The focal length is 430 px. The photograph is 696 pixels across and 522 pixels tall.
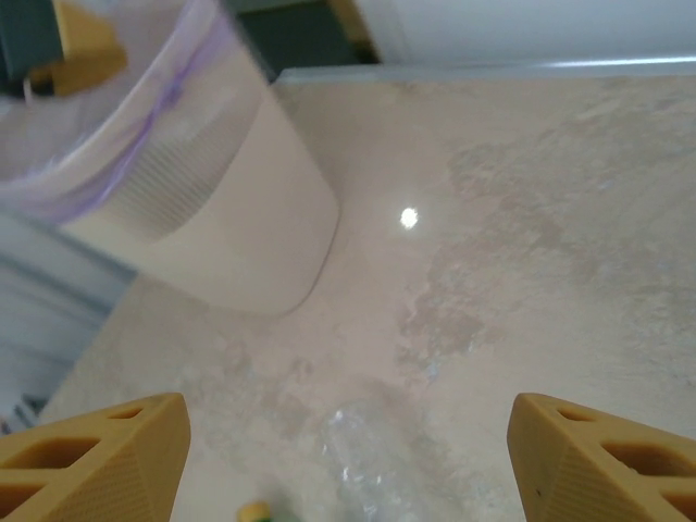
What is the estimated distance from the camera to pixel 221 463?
46.7 cm

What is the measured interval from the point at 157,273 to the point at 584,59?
0.566 m

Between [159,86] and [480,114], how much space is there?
0.406 metres

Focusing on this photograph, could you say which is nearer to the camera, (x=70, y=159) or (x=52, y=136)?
(x=70, y=159)

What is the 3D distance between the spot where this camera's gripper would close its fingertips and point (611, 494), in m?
0.050

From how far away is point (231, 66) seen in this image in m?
0.367

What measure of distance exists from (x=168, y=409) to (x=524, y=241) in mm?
422

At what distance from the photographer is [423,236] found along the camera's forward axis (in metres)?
0.501

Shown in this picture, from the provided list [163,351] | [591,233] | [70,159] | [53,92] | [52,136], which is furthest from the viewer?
[163,351]

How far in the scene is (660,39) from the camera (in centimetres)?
52.7

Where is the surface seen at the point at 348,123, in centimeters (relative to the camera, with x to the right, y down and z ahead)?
(0.5, -21.3, 67.6)

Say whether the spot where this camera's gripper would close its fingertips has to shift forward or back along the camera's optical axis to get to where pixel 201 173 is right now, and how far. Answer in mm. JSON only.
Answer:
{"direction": "forward", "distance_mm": 261}

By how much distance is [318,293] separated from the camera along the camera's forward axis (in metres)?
0.528

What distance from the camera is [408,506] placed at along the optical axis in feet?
1.196

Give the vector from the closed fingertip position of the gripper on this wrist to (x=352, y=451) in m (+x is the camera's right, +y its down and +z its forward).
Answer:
(0.007, 0.152, 0.316)

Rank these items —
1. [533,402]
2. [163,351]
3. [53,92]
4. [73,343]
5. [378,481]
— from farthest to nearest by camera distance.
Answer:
[73,343] > [163,351] > [378,481] > [53,92] > [533,402]

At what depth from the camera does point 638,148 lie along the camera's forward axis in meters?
0.437

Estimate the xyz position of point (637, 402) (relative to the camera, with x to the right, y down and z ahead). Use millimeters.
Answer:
(228, 113, 331)

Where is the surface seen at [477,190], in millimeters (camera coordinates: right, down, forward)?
(155, -79, 499)

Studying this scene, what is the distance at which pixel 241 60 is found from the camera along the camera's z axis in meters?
0.385

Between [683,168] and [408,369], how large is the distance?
0.328 metres

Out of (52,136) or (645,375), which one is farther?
(52,136)

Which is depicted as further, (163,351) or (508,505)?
(163,351)

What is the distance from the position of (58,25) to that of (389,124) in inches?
17.37

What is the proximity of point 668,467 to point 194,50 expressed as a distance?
364 millimetres

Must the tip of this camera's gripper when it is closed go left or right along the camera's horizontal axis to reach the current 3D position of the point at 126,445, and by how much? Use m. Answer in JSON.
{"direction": "left", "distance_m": 0.037}

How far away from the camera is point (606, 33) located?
1.815 ft
